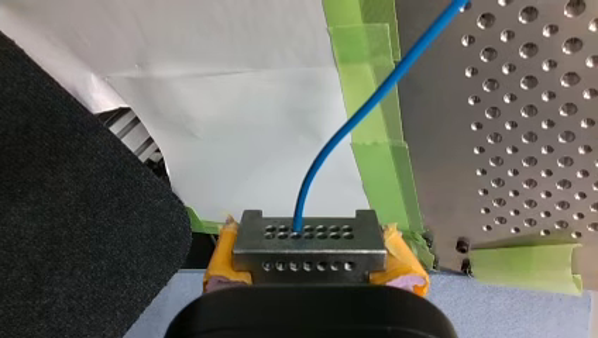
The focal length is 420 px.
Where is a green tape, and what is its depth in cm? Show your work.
Location: (532, 268)
Edges: (473, 274), (571, 269)
Size in pixels = √((571 − 473)² + (274 − 269)²) = 98 px
Real size ≈ 7.4 cm
Depth = focal length × real size ÷ size in pixels = 420 × 7.4 ÷ 98 = 31.7 cm
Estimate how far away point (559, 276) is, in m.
0.321
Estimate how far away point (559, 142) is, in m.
0.261
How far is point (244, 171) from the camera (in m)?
0.419
